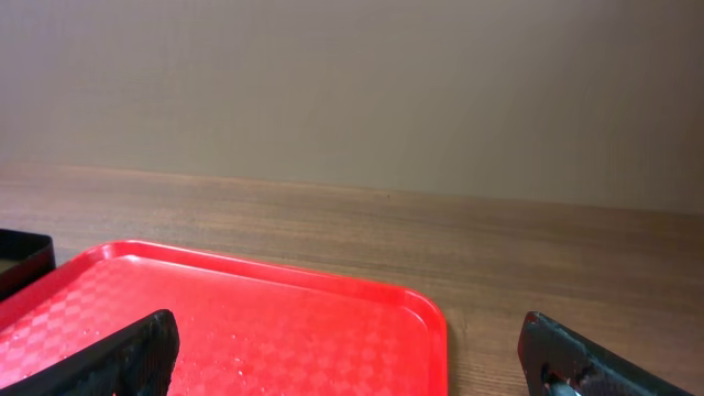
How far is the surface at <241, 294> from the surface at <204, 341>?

about 66mm

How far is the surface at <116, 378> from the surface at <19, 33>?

about 804mm

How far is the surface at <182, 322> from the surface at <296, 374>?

about 126mm

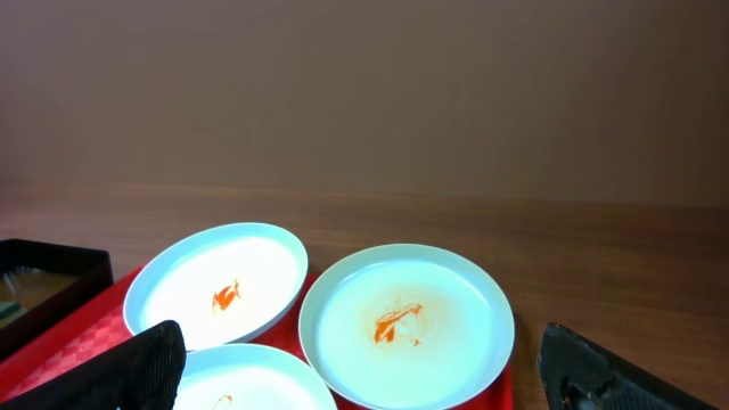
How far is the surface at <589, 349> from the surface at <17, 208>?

about 860mm

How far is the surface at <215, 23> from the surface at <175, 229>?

about 328mm

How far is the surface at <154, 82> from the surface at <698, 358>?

about 803mm

